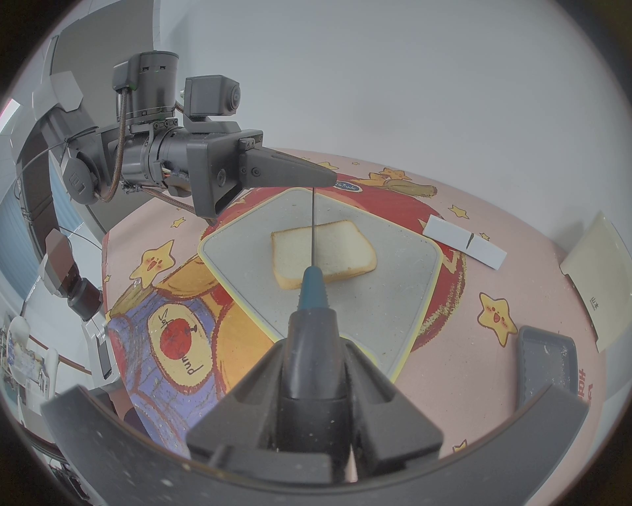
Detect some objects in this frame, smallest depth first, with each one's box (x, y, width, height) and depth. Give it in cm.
1. gray cutting board: [198, 188, 244, 193], 13.8 cm
2. white bread slice: [271, 220, 106, 70], 17.1 cm

